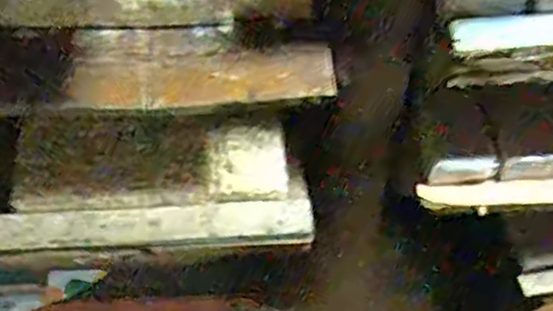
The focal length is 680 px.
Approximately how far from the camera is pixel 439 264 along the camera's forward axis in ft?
2.916

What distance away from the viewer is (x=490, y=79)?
1.873 feet

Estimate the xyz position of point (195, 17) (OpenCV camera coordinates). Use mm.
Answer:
(-67, -113, 567)

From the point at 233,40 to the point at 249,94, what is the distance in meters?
0.055

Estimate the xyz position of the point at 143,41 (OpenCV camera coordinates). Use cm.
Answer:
(-10.9, -9.3, 56.4)

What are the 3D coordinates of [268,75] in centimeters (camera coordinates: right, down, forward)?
(-0.7, -6.3, 54.7)

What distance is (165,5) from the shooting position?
0.550 m

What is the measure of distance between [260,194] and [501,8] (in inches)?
10.76

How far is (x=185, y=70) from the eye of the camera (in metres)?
0.548

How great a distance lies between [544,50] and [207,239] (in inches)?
13.66

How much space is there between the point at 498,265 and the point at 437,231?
0.095 m

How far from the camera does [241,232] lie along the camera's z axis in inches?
25.89

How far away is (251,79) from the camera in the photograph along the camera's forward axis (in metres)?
0.541

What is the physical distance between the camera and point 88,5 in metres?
0.570

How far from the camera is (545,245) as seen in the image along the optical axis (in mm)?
837

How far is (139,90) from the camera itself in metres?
0.544

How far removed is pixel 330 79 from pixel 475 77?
121mm

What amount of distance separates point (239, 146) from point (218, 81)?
0.481ft
